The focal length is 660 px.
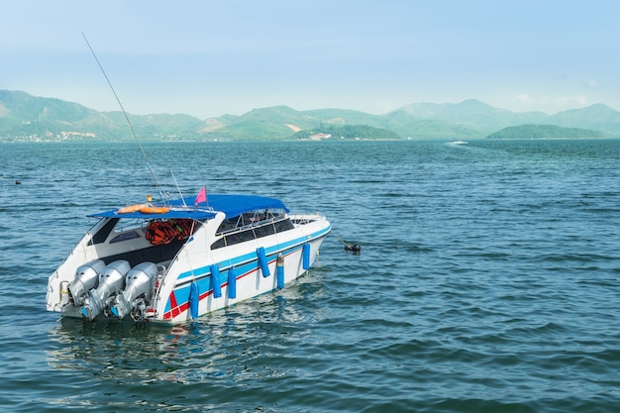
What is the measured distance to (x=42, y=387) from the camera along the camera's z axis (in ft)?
44.8

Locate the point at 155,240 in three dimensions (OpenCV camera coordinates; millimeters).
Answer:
(-4697, 1027, 20000)

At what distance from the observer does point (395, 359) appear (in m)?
15.1

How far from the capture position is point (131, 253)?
19.7 metres

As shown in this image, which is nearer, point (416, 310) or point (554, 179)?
point (416, 310)

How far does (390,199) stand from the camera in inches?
1778

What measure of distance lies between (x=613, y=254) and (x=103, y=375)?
1965 centimetres

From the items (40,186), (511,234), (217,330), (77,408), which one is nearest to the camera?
(77,408)

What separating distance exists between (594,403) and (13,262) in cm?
2082

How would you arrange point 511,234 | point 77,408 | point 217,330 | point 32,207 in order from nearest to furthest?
1. point 77,408
2. point 217,330
3. point 511,234
4. point 32,207

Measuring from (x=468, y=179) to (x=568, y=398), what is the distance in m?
50.0

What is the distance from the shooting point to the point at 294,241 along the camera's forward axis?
70.2ft

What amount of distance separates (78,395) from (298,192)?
124ft

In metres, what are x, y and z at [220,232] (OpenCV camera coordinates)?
(-2.62, 0.75, 19.19)

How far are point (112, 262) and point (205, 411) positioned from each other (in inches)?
261

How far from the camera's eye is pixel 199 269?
17328 mm

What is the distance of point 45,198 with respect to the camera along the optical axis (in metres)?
46.7

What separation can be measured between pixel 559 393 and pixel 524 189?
39194 millimetres

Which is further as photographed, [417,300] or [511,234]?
[511,234]

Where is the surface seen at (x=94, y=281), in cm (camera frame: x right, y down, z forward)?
(-567, 198, 1725)

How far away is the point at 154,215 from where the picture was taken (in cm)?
1844

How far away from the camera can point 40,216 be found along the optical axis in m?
37.2

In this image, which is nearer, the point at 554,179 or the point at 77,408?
the point at 77,408
